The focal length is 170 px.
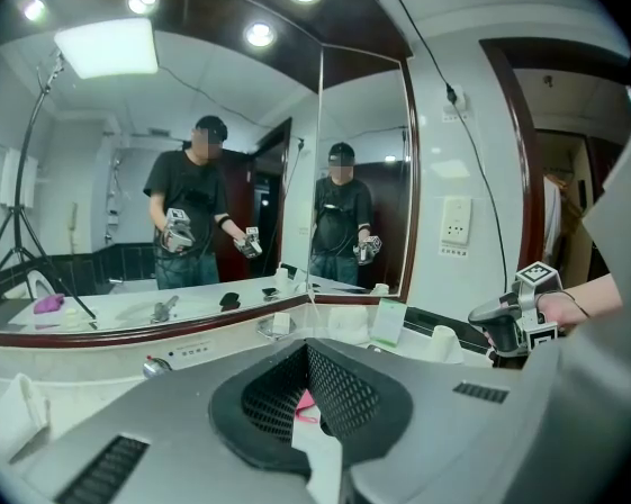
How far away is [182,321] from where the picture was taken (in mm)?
305

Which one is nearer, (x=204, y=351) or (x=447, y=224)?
(x=204, y=351)

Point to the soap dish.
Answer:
(273, 325)

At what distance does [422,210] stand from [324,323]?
0.53 meters

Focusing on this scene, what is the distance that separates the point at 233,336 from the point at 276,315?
12.9 cm

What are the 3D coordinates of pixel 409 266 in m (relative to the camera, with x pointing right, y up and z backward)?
(0.349, -0.052, -0.585)

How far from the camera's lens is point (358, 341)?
0.51 m

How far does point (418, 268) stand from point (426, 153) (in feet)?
1.39

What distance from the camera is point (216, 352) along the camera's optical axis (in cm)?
36.0

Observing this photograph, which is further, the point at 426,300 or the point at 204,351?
the point at 426,300

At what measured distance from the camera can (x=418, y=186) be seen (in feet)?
1.80

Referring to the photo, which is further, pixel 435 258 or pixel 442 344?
pixel 435 258

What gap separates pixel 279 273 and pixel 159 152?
6.546ft

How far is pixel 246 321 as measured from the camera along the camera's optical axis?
41.4cm

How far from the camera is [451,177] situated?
46.7cm

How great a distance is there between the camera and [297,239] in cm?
105.5

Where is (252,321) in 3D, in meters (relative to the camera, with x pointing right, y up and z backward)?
(-0.171, -0.191, -0.427)

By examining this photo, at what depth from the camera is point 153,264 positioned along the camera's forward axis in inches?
63.68
